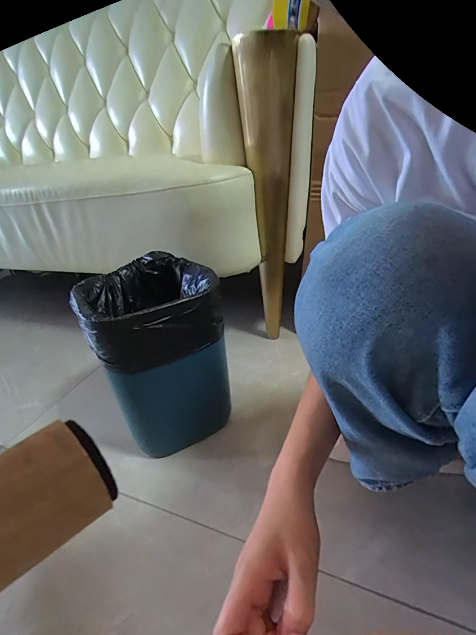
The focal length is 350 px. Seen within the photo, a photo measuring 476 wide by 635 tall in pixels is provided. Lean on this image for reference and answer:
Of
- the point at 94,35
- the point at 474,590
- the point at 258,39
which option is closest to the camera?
the point at 474,590

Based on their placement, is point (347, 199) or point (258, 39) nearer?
point (347, 199)

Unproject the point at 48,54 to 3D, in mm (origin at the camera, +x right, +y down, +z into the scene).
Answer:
(-630, -875, 1168)

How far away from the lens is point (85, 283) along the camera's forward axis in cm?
57.8

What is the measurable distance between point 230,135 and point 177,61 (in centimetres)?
69.7

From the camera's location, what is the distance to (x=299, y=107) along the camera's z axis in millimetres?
623

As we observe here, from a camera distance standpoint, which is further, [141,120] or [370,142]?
[141,120]

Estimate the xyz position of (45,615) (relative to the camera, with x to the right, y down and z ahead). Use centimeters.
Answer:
(-23.0, 35.5, 41.9)

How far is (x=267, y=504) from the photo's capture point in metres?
0.284

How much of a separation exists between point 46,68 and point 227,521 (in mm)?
1537

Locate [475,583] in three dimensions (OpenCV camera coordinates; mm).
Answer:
(267, 298, 394)

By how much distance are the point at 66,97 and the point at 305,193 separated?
39.99 inches

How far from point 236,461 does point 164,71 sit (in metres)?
1.193

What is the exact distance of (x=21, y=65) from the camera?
1.202 meters

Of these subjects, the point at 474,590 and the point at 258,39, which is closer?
the point at 474,590

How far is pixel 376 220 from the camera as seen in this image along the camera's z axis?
214mm

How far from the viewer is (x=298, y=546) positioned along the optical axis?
24.6cm

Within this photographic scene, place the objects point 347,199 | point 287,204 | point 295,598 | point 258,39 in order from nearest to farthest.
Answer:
point 295,598 → point 347,199 → point 258,39 → point 287,204

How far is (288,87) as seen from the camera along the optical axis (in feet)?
1.982

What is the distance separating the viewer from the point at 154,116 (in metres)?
1.128

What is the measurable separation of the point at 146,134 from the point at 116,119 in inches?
5.51

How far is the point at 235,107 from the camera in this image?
0.646m

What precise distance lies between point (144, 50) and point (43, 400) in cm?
110.3
